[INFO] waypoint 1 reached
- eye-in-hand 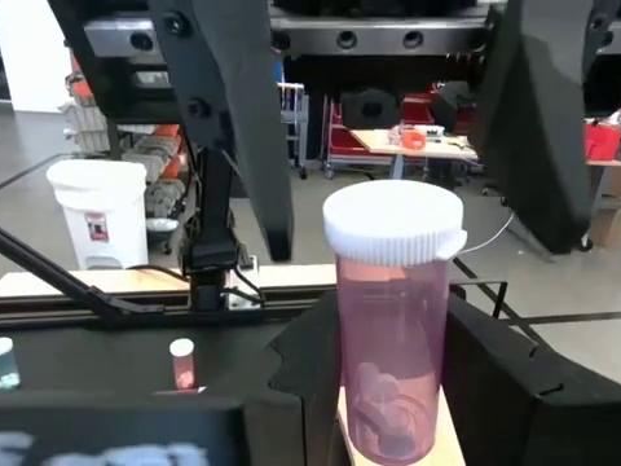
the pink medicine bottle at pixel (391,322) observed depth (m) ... 0.085
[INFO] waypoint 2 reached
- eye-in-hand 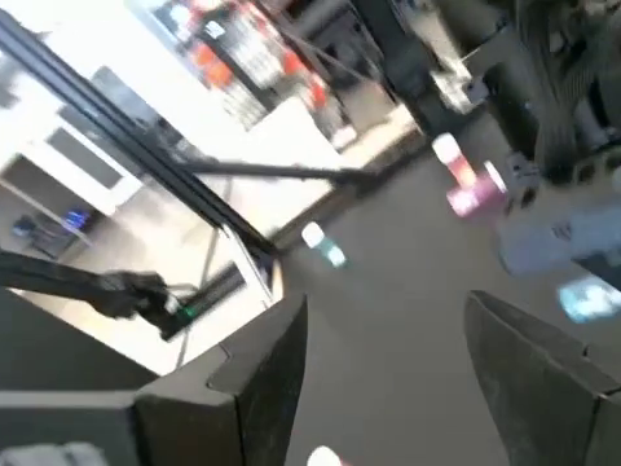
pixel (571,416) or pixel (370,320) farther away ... pixel (370,320)
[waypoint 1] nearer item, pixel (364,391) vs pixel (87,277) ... pixel (364,391)
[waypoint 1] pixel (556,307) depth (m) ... 2.405
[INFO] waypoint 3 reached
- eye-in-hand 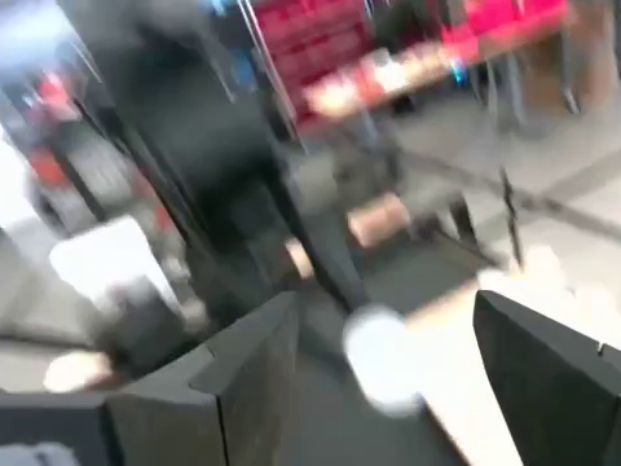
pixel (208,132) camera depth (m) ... 0.196
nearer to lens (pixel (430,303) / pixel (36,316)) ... pixel (430,303)
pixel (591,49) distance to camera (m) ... 3.034
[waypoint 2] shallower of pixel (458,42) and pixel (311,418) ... pixel (458,42)
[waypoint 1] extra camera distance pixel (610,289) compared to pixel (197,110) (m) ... 2.503
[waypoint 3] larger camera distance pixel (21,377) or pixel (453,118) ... pixel (453,118)
